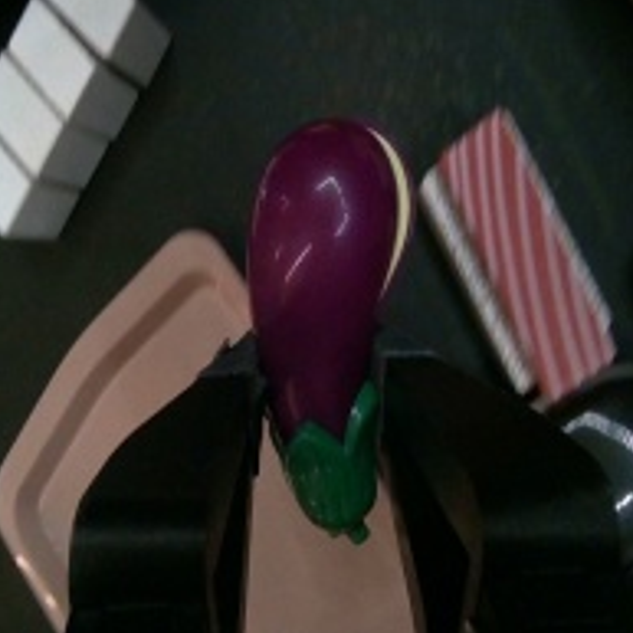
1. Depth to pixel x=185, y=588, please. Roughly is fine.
7 centimeters
